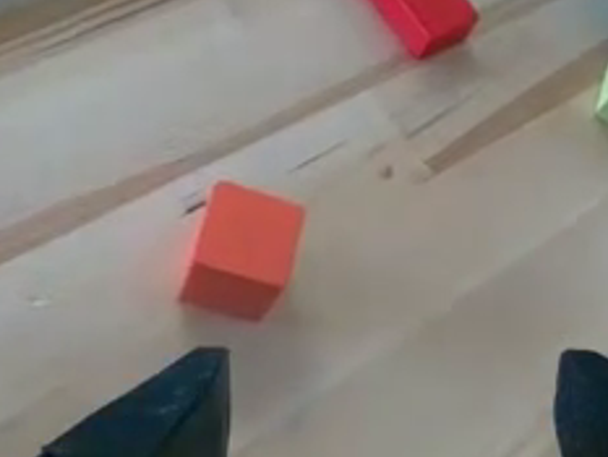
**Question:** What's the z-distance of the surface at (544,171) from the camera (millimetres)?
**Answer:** about 341 millimetres

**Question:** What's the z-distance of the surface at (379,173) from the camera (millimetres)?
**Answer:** about 319 millimetres

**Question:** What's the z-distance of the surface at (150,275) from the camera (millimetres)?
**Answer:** about 278 millimetres

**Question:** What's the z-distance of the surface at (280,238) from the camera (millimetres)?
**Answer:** about 261 millimetres

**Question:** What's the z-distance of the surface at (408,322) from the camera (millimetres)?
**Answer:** about 295 millimetres

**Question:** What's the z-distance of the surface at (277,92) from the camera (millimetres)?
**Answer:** about 323 millimetres

